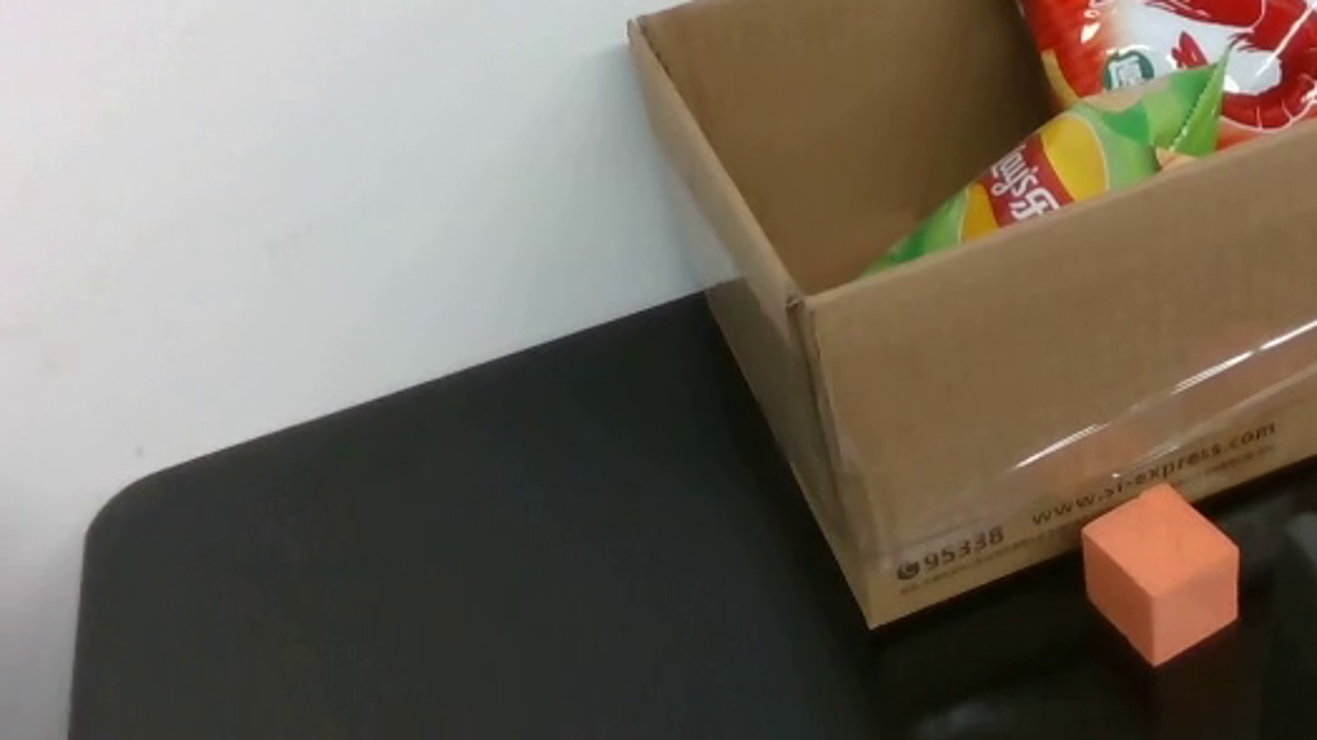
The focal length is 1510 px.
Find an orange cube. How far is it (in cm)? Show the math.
Location: (1162, 570)
Edges: (1125, 506), (1201, 638)
Size in the image = √((1201 − 1125)² + (638 − 506)²) = 152 px
Actual size ≈ 4.9 cm
Depth = focal length × actual size / size in the image = 1510 × 4.9 / 152 = 48.7 cm
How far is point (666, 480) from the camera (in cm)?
61.1
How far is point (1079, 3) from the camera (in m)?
0.606
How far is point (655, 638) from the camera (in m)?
0.546
